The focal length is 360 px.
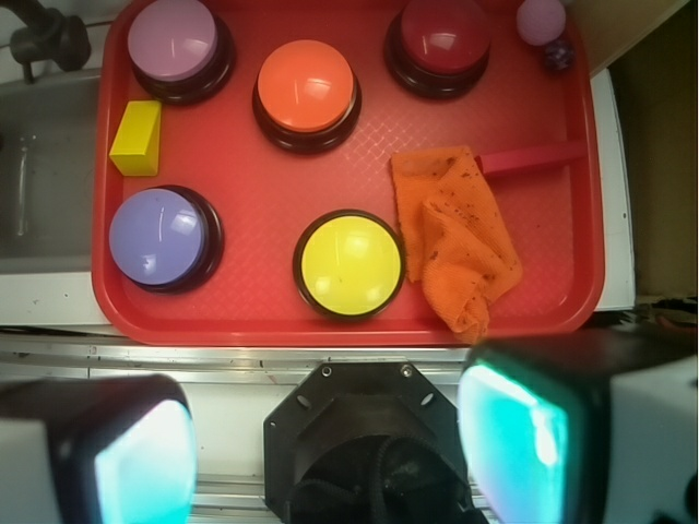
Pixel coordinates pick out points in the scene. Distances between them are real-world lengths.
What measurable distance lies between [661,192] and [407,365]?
256 mm

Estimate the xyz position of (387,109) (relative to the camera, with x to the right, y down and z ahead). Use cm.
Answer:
(4.6, -13.0, 29.5)

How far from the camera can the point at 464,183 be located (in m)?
0.271

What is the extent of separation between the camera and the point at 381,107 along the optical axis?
0.295 meters

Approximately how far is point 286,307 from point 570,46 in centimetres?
31.4

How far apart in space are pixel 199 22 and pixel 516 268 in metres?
0.312

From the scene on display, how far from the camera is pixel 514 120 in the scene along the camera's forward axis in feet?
0.971

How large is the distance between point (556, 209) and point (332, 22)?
248 mm

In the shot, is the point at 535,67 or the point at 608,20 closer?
the point at 608,20

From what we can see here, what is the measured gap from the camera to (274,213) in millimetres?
290

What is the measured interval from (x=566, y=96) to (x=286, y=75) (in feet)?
0.781

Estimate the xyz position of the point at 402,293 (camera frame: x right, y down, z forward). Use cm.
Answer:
(5.6, 2.1, 28.7)

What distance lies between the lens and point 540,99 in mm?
297

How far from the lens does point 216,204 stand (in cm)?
29.0

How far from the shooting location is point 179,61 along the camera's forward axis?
26.5 centimetres

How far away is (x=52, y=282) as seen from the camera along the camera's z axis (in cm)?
28.5

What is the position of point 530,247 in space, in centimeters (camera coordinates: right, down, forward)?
(16.4, -1.7, 29.3)

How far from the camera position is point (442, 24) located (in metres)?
0.263

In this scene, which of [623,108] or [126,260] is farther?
[623,108]

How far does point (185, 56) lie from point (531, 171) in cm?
29.1
